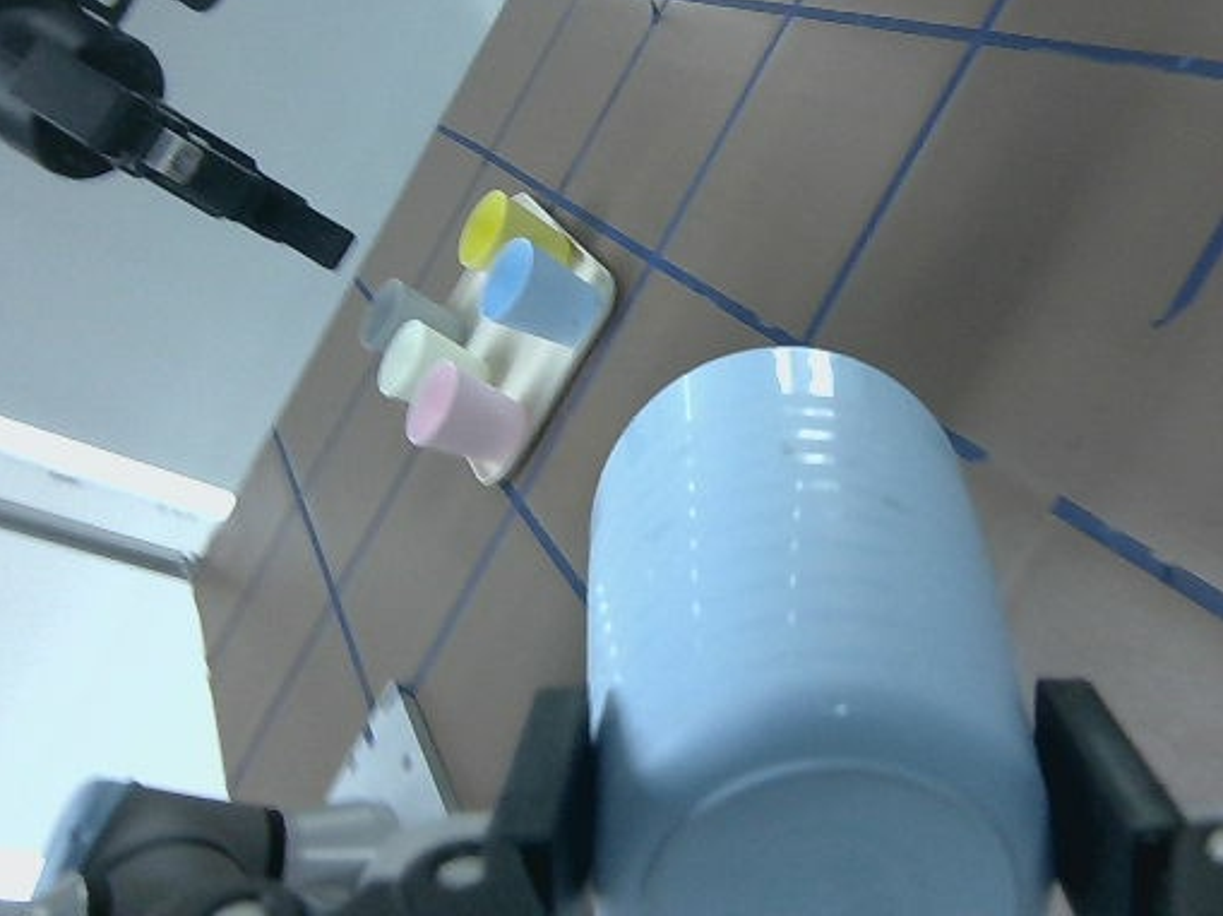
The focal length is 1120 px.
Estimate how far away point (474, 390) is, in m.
0.958
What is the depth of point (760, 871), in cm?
12.4
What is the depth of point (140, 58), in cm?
53.2
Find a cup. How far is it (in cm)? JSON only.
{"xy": [462, 417], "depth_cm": 94.2}
